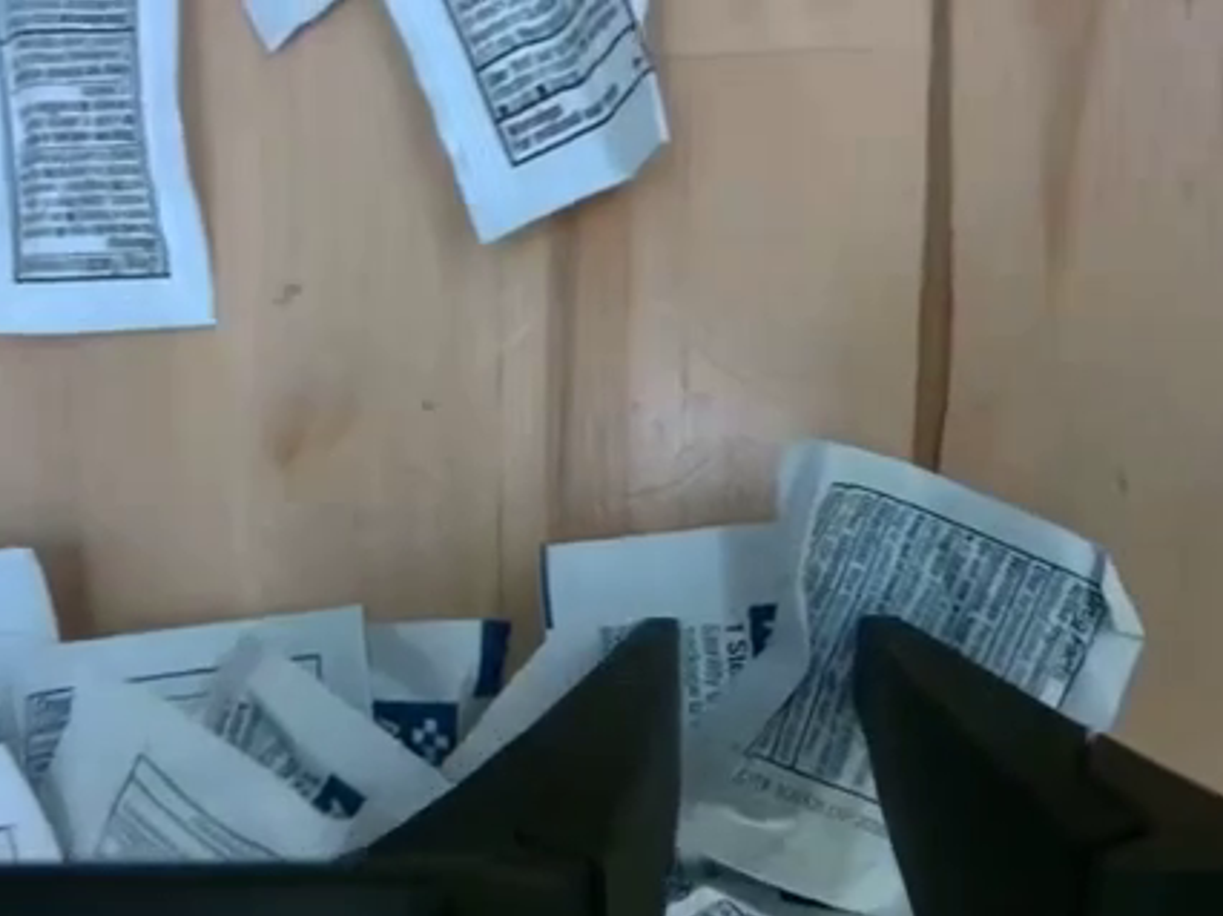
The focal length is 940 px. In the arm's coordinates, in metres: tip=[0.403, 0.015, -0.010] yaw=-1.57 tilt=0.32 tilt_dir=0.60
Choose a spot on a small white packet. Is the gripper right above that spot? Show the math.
Small white packet: pixel (90, 239)
Spot straight below the gripper: (802, 666)
Offset right in the picture ≈ -0.092 m
Offset up in the picture ≈ 0.053 m
Picture right, in the arm's axes = (cos(yaw), sin(yaw)) = (cos(-1.57), sin(-1.57)) = (0.001, -1.000)
Picture up, in the arm's axes = (-sin(yaw), cos(yaw)) = (1.000, 0.001)
Move = offset right * picture right + offset up * picture up = -0.092 * (0.001, -1.000) + 0.053 * (1.000, 0.001) = (0.053, 0.092) m
Goal = tip + move = (0.403, 0.015) + (0.053, 0.092) = (0.456, 0.107) m
Length of the move = sqrt(0.053^2 + 0.092^2) = 0.106 m
Lined up (within 0.02 m)? 0.106 >= 0.02, so no
